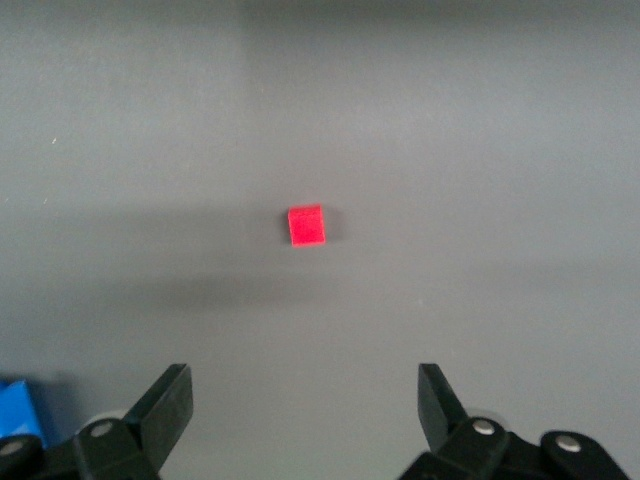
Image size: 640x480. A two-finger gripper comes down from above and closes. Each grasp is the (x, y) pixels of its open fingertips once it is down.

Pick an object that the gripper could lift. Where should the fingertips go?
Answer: [[282, 227], [331, 220]]

